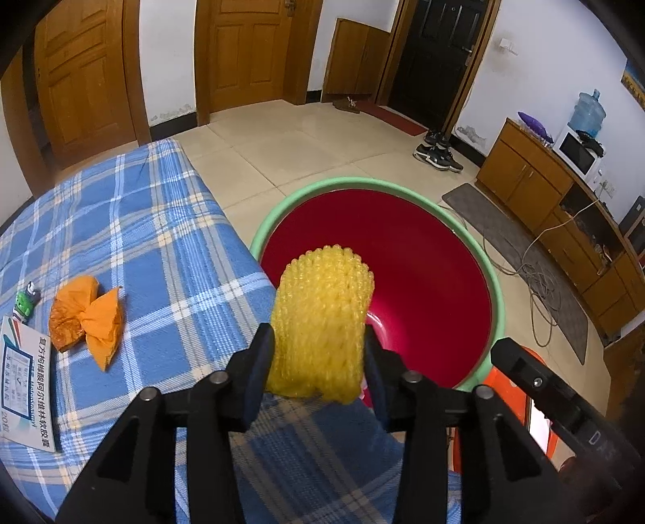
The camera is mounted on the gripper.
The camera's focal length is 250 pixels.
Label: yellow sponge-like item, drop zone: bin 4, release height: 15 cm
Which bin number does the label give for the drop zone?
Bin 4
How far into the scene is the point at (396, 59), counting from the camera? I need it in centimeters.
181.5
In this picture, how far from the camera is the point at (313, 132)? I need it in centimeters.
151.0
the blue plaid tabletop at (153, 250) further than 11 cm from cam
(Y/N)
Y
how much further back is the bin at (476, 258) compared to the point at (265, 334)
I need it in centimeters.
12.3
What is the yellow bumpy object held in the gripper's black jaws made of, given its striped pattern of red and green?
It has no red and green stripes; it's plain yellow.
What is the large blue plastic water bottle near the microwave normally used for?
Holding drinking water
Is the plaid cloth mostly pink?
No, the plaid cloth is mostly blue and white.
